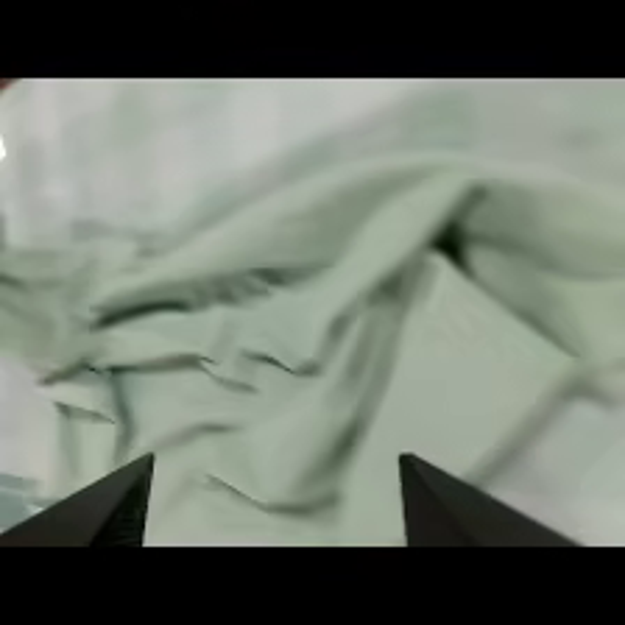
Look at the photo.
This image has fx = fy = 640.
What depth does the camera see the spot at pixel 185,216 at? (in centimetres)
43.5
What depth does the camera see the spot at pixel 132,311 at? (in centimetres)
48.1
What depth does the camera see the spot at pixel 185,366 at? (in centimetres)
45.1
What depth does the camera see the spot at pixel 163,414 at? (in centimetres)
46.9
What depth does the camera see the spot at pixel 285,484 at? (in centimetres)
38.6
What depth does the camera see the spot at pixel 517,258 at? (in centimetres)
29.6
